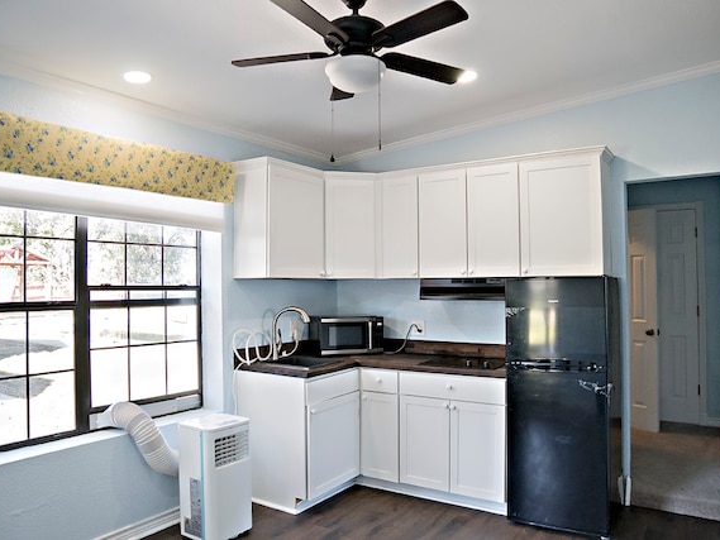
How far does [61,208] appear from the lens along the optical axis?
2969 millimetres

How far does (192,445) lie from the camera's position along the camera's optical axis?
3.14 meters

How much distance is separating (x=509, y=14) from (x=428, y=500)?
2926 millimetres

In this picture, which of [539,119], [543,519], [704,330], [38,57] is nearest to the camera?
[38,57]

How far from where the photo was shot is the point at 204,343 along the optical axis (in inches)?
154

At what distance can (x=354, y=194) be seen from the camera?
4.22 m

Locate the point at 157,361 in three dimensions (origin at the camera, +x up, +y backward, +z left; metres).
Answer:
(-0.59, -3.64, 1.31)

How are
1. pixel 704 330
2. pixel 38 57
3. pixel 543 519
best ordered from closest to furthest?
pixel 38 57 → pixel 543 519 → pixel 704 330

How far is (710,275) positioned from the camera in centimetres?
517

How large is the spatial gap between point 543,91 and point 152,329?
9.46ft

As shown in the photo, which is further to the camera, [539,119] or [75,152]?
[539,119]

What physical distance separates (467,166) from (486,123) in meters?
0.49

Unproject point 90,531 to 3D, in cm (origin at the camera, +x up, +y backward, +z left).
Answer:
(-140, -301, 145)

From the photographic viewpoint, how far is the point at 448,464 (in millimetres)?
3615

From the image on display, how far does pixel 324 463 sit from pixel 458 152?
242cm

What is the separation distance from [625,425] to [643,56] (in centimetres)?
219

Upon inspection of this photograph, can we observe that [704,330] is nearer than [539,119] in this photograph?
No

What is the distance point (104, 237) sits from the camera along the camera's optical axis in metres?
3.34

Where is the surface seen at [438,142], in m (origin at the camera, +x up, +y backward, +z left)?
(0.98, -4.33, -0.60)

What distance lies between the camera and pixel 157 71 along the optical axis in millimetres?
2993

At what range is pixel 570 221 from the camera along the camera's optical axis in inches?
133

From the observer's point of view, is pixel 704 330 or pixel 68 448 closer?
pixel 68 448

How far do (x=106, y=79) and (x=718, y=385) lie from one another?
18.1ft
